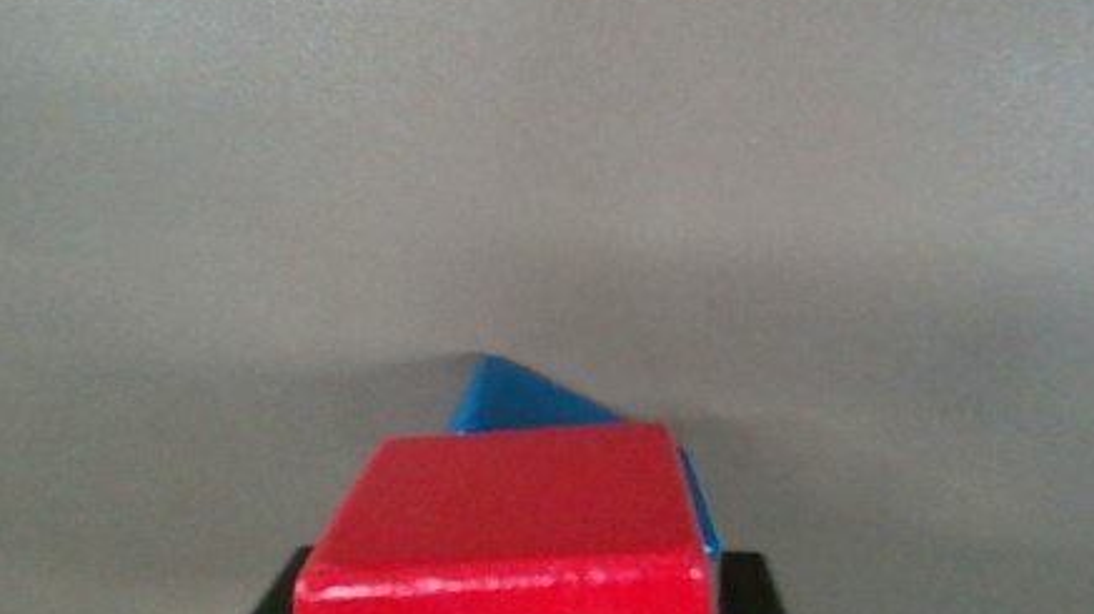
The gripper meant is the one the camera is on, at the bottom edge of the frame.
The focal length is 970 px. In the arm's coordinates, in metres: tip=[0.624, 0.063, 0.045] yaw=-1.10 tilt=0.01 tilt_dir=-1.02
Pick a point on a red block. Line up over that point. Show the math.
Red block: at (504, 595)
Spot straight below the gripper: (538, 599)
Gap right in the image ~ -0.002 m
Gap up in the image ~ 0.021 m
Image right, in the arm's axes = (cos(yaw), sin(yaw)) = (cos(-1.10), sin(-1.10)) = (0.454, -0.891)
Image up, in the arm's axes = (-sin(yaw), cos(yaw)) = (0.891, 0.454)
Move = gap right * image right + gap up * image up = -0.002 * (0.454, -0.891) + 0.021 * (0.891, 0.454) = (0.018, 0.011) m
Goal = tip + move = (0.624, 0.063) + (0.018, 0.011) = (0.642, 0.074) m
Length of the move = sqrt(0.018**2 + 0.011**2) = 0.021 m
Lined up before moving (within 0.02 m)? 0.021 >= 0.02, so no
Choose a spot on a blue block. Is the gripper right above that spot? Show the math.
Blue block: at (509, 394)
Spot straight below the gripper: (538, 599)
Gap right in the image ~ -0.007 m
Gap up in the image ~ 0.025 m
Image right, in the arm's axes = (cos(yaw), sin(yaw)) = (cos(-1.10), sin(-1.10)) = (0.454, -0.891)
Image up, in the arm's axes = (-sin(yaw), cos(yaw)) = (0.891, 0.454)
Move = gap right * image right + gap up * image up = -0.007 * (0.454, -0.891) + 0.025 * (0.891, 0.454) = (0.019, 0.018) m
Goal = tip + move = (0.624, 0.063) + (0.019, 0.018) = (0.643, 0.081) m
Length of the move = sqrt(0.019**2 + 0.018**2) = 0.026 m
Lined up (within 0.02 m)? 0.026 >= 0.02, so no
